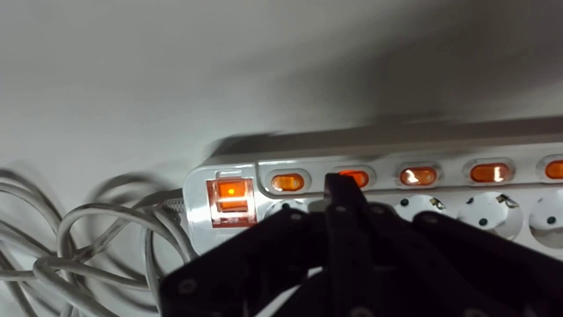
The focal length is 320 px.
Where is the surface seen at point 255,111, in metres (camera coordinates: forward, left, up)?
(0.247, 0.021, 0.037)

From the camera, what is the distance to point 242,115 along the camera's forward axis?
24.9cm

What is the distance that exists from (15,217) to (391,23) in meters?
0.362

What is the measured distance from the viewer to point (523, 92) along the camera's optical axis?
0.725ft

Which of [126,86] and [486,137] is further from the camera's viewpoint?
[126,86]

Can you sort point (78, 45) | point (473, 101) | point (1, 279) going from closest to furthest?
point (473, 101), point (78, 45), point (1, 279)

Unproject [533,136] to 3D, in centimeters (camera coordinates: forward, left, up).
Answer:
(21.3, -16.5, 1.5)

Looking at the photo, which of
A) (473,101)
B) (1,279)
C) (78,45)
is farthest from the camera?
(1,279)

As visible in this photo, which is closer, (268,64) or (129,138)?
(268,64)

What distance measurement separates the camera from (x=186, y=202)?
0.228 m

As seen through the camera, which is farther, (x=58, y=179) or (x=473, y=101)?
(x=58, y=179)

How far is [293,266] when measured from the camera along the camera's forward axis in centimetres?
12.4

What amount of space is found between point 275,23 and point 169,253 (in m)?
0.211

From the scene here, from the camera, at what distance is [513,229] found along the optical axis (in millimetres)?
207

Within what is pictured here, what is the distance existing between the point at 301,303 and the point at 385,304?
0.069 ft

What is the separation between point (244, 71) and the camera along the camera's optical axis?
241 millimetres

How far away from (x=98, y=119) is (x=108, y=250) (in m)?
0.118

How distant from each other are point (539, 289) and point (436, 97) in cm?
16.4

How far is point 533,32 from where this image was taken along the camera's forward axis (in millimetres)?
212

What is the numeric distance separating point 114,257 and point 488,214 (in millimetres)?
305

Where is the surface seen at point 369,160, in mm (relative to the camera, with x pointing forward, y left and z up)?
(208, -56, 0)

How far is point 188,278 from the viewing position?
0.088 m

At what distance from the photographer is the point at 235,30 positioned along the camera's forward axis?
236 millimetres
